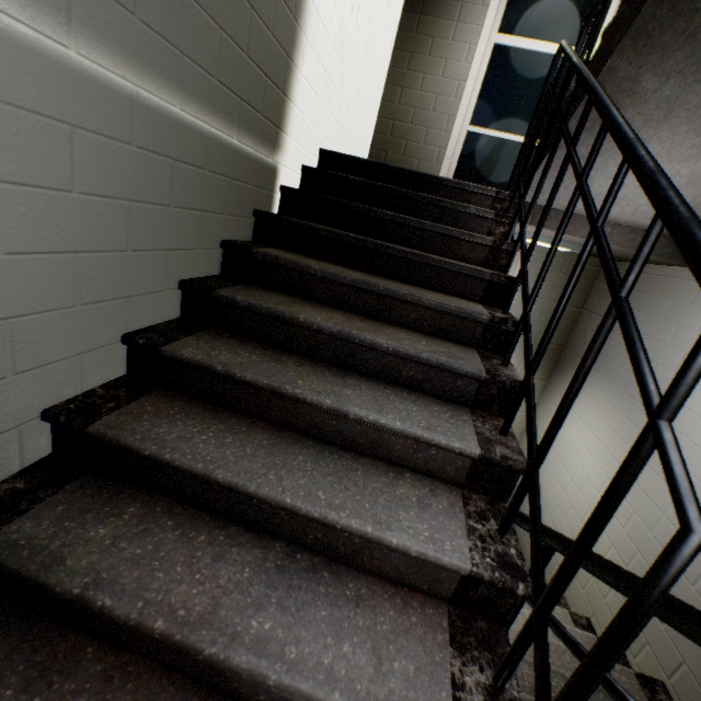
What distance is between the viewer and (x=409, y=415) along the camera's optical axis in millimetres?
1255

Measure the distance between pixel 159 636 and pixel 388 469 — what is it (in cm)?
75

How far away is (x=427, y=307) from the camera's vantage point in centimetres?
167

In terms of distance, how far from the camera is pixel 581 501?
3201mm

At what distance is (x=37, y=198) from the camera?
0.90m

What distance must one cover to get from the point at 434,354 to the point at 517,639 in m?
0.90

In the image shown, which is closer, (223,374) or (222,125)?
(223,374)

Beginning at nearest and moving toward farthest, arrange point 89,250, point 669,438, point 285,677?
1. point 669,438
2. point 285,677
3. point 89,250

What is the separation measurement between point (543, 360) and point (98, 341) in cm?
472

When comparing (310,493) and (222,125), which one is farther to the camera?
(222,125)

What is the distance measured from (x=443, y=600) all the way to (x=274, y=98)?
231cm

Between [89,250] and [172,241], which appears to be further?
[172,241]

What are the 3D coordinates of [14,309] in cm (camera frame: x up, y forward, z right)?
(11, 92, -88)

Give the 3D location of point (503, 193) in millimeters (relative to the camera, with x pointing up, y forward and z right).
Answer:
(1115, 2486, 1084)

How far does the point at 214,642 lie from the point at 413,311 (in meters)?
1.38

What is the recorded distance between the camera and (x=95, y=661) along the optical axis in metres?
0.84

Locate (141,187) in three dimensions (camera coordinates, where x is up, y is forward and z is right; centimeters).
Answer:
(56, 120, -71)

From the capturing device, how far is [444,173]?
4.12 metres

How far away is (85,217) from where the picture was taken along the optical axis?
104cm

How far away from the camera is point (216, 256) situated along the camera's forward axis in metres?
1.76

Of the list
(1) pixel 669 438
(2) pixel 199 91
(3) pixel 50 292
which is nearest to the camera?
(1) pixel 669 438

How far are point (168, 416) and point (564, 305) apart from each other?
1363mm

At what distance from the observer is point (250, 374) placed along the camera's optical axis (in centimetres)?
126
